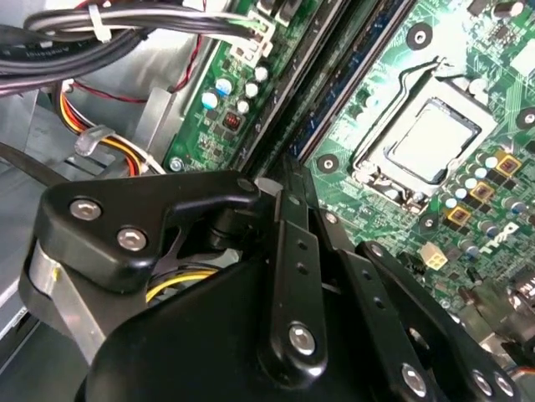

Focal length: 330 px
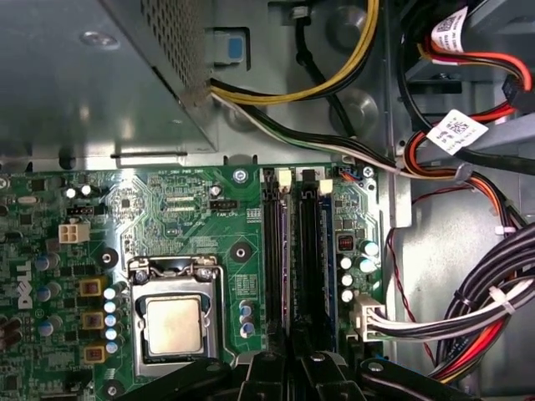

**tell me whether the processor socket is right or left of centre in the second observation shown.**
left

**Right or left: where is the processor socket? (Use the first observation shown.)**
right

